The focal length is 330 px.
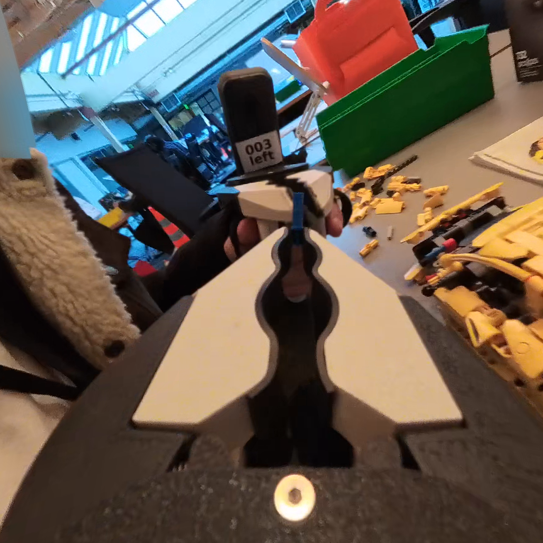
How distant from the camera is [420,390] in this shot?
67mm

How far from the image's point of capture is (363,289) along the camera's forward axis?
9.6 centimetres

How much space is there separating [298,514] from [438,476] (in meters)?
0.024

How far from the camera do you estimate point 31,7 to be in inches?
170.50

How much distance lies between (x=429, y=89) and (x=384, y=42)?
604 millimetres

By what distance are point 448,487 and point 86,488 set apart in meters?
0.057

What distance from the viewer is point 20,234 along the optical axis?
243 mm

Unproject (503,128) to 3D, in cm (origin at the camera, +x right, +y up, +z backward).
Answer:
(30.5, 18.8, -41.0)

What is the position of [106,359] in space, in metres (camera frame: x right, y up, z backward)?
(-0.125, -0.068, -0.271)

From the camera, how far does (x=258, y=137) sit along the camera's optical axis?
0.978 feet

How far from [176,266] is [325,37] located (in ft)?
2.934

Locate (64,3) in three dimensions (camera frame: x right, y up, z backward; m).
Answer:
(-2.537, 3.320, -4.338)

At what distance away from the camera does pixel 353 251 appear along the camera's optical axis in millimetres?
392

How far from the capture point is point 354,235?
41.7 cm

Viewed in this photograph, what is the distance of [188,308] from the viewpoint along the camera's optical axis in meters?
0.094

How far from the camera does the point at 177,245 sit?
2.477 metres
